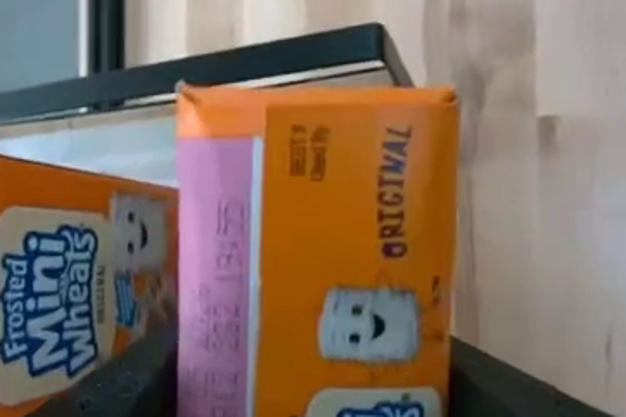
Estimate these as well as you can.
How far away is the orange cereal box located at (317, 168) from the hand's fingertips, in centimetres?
4.5
